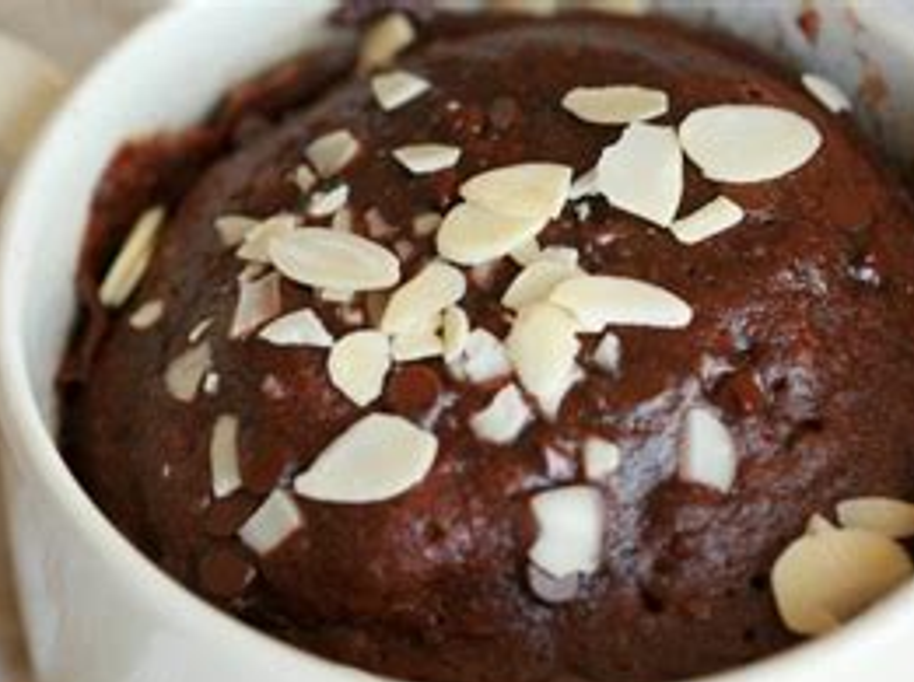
**Depth check: is pixel (26,89) in front of pixel (541,463) from the camera's point of view?
A) No
B) Yes**
A

**Give me the depth of pixel (162,379).
A) 14.5 inches
B) 28.5 inches**
A

**Depth estimate for the sliced almond flake at (369,463), please.
A) 6.4 inches
B) 29.2 inches
C) 62.5 inches
D) 13.7 inches**
D

**Work out how far pixel (197,424) is from the camera's viewpoint.
A) 6.3 inches
B) 9.5 inches
C) 21.3 inches
D) 14.2 inches**
D

**Say how far the sliced almond flake at (369,463) is from pixel (162,379).
A) 2.0 inches
B) 1.2 inches
C) 0.4 inches
D) 0.7 inches**
B

